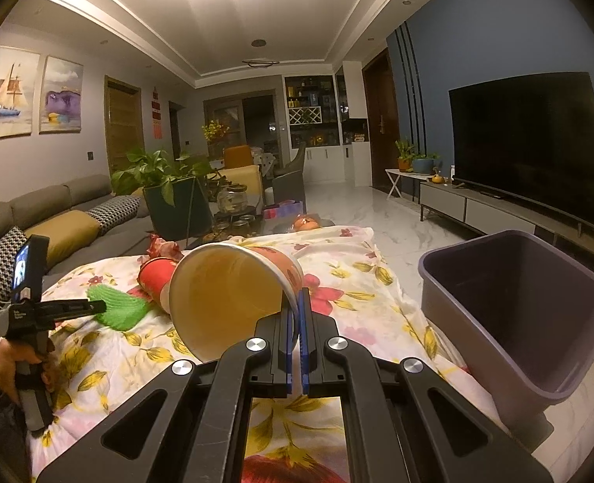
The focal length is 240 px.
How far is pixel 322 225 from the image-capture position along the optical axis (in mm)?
808

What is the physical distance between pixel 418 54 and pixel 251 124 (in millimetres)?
3566

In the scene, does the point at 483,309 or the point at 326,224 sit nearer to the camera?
the point at 483,309

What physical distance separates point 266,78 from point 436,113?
3576 millimetres

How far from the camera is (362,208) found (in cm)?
281.5

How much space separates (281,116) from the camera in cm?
445.0

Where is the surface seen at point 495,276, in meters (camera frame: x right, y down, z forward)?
(0.300, 0.054, 0.270)

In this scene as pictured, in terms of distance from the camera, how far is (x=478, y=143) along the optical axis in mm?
1374

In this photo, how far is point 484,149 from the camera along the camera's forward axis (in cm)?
133.2

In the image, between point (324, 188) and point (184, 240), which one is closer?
point (184, 240)

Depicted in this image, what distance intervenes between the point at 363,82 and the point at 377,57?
762 mm

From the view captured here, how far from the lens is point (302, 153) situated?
12.154ft

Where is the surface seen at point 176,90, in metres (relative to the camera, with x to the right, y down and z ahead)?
(-2.371, -2.969, 3.658)

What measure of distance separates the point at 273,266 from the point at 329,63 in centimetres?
530.8

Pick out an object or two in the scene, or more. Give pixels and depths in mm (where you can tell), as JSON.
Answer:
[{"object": "paper cup", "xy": [234, 292], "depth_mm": 152}, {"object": "grey bin", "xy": [530, 327]}]

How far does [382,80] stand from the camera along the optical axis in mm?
3016

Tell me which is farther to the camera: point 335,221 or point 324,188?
point 324,188

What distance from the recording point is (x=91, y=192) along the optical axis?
156.1cm
